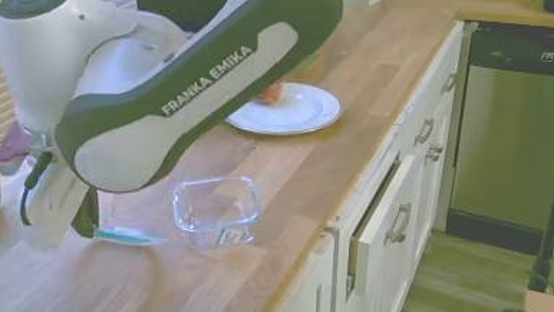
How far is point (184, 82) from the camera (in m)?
0.411
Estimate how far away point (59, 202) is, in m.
0.592
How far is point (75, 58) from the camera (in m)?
0.508
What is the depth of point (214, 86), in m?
0.413
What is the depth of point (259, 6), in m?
0.382
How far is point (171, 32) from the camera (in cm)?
52.7
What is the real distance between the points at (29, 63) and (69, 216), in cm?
19.6
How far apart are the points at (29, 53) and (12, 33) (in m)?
0.022
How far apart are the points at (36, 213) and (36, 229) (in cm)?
2.2
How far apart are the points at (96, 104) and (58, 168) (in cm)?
17.0
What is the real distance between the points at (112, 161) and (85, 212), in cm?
26.0
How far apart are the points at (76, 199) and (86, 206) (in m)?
0.057
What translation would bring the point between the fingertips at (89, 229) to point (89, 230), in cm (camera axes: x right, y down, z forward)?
0.4, -0.1, -1.8
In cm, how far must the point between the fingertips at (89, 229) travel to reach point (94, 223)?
2.3
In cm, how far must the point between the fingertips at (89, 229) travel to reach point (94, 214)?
3.5
